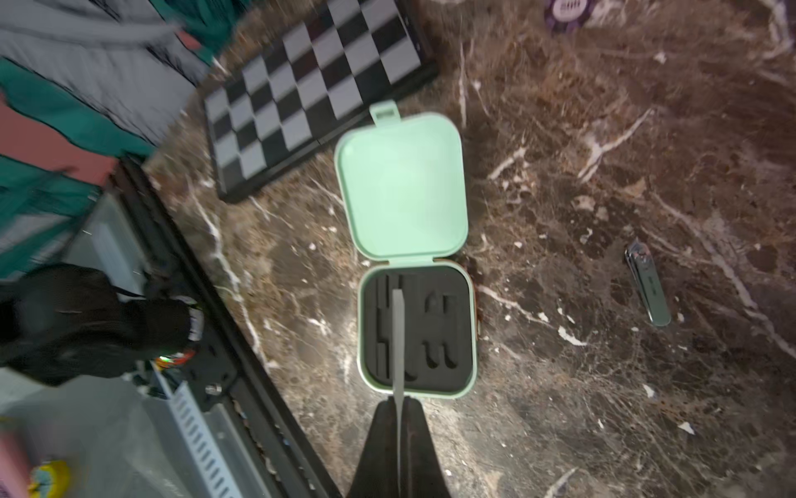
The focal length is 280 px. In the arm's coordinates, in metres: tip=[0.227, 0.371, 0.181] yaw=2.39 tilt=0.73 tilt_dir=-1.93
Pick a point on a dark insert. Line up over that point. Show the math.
Dark insert: at (435, 287)
Spot straight below the gripper: (454, 356)
Gap right in the picture ≈ -0.014 m
Gap up in the picture ≈ 0.054 m
Picture right, in the arm's axes = (cos(yaw), sin(yaw)) = (cos(2.39), sin(2.39)) = (-0.731, 0.683)
Picture up, in the arm's axes = (-sin(yaw), cos(yaw)) = (-0.683, -0.731)
Move = gap right × picture right + gap up × picture up = -0.014 × (-0.731, 0.683) + 0.054 × (-0.683, -0.731) = (-0.027, -0.049) m
Goal = tip + move = (0.227, 0.371) + (-0.027, -0.049) = (0.200, 0.322) m
Length of the move = √((-0.027)² + (-0.049)²) = 0.056 m
Lined up to begin with (within 0.02 m)? 0.056 ≥ 0.02, so no
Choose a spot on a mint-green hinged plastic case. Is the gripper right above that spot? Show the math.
Mint-green hinged plastic case: at (399, 164)
Spot straight below the gripper: (454, 356)
Gap right in the picture ≈ -0.031 m
Gap up in the picture ≈ 0.140 m
Picture right, in the arm's axes = (cos(yaw), sin(yaw)) = (cos(2.39), sin(2.39)) = (-0.731, 0.683)
Picture up, in the arm's axes = (-sin(yaw), cos(yaw)) = (-0.683, -0.731)
Move = gap right × picture right + gap up × picture up = -0.031 × (-0.731, 0.683) + 0.140 × (-0.683, -0.731) = (-0.073, -0.124) m
Goal = tip + move = (0.227, 0.371) + (-0.073, -0.124) = (0.154, 0.247) m
Length of the move = √((-0.073)² + (-0.124)²) = 0.144 m
Lined up (within 0.02 m)? 0.144 ≥ 0.02, so no
